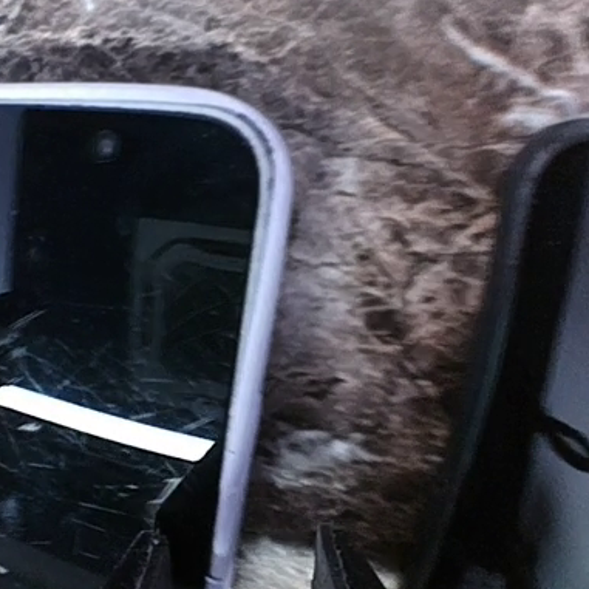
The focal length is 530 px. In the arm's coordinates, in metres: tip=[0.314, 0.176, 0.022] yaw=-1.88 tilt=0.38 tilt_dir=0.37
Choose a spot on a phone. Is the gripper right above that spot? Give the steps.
Phone: pixel (105, 221)
Spot straight below the gripper: (245, 549)
Gap right in the picture ≈ -0.025 m
Gap up in the picture ≈ 0.064 m
Picture right, in the arm's axes = (cos(yaw), sin(yaw)) = (cos(-1.88), sin(-1.88)) = (-0.304, -0.953)
Picture up, in the arm's axes = (-sin(yaw), cos(yaw)) = (0.953, -0.304)
Move = gap right · picture right + gap up · picture up = -0.025 · (-0.304, -0.953) + 0.064 · (0.953, -0.304) = (0.069, 0.004) m
Goal = tip + move = (0.314, 0.176) + (0.069, 0.004) = (0.383, 0.180) m
Distance to move = √(0.069² + 0.004²) = 0.069 m
Lined up (within 0.02 m)? 0.069 ≥ 0.02, so no
